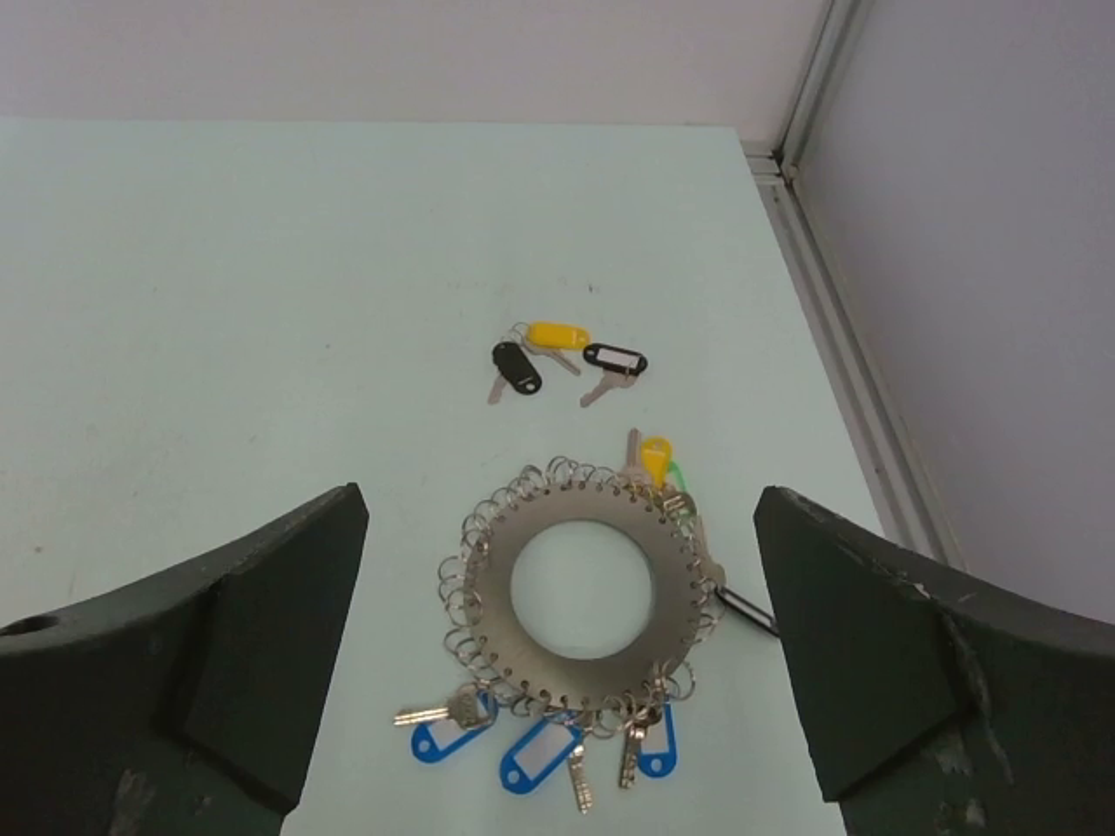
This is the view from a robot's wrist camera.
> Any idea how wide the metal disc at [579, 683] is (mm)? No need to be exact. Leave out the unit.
136
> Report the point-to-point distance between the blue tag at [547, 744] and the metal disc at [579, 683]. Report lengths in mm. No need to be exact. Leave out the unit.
35
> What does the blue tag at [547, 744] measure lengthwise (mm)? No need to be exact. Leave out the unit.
45
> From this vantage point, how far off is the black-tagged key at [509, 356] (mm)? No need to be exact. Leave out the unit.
510
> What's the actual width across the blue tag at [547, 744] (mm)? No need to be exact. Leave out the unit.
22
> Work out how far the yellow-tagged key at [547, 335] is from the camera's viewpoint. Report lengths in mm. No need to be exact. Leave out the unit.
522
